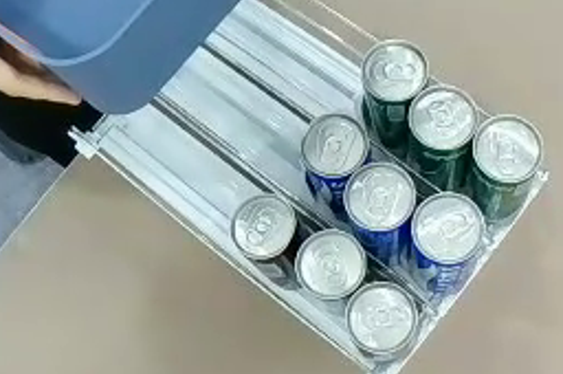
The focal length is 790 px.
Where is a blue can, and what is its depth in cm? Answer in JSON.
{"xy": [449, 227], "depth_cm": 53.9}
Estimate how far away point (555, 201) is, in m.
0.661
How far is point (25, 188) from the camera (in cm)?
180.7
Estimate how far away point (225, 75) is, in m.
0.767
